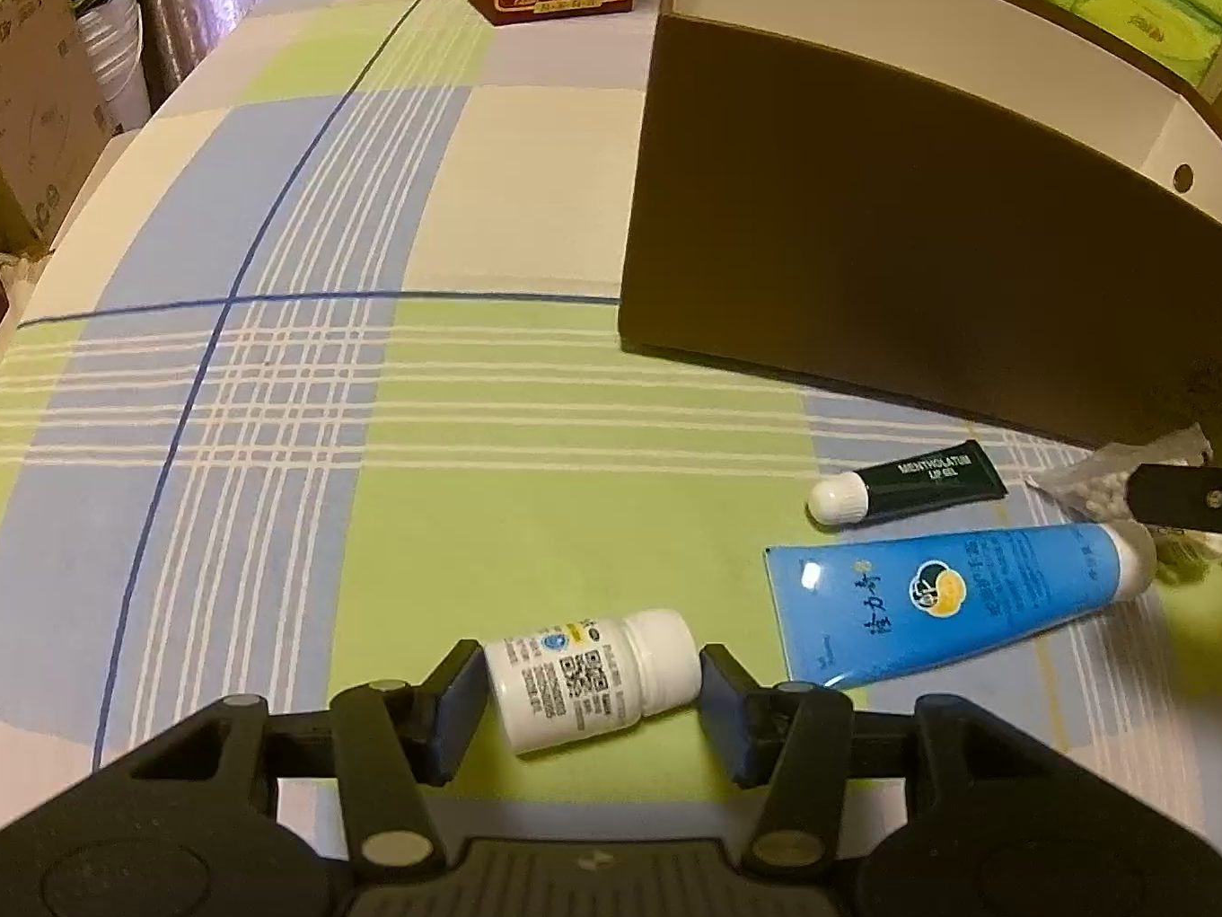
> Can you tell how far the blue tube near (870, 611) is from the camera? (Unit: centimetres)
about 17.5 cm
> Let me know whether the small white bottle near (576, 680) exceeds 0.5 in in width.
yes
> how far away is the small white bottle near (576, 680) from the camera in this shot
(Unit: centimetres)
about 13.9 cm
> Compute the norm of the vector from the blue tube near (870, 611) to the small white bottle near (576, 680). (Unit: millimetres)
about 89 mm
